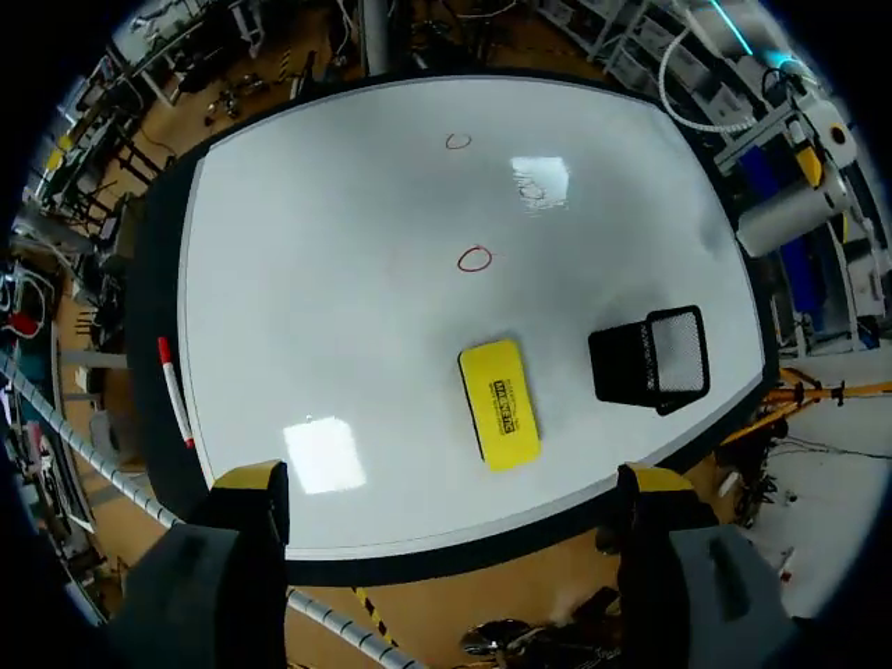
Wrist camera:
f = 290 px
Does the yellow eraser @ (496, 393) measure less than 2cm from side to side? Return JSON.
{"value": false}

